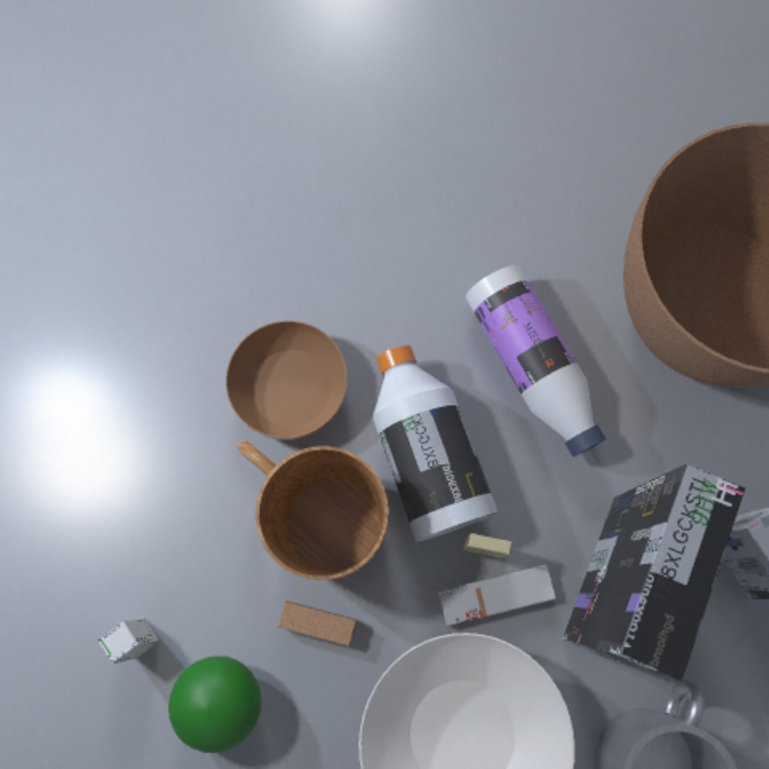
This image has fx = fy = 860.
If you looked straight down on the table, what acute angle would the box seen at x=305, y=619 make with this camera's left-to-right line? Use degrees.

15

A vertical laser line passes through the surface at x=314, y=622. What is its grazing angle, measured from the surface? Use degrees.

90

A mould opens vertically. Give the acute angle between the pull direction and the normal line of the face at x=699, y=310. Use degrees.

0

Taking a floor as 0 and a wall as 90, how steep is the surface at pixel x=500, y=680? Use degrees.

44

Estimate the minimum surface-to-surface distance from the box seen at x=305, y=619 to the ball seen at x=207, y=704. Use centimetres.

3.6

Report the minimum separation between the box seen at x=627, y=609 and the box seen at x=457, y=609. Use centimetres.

1.7

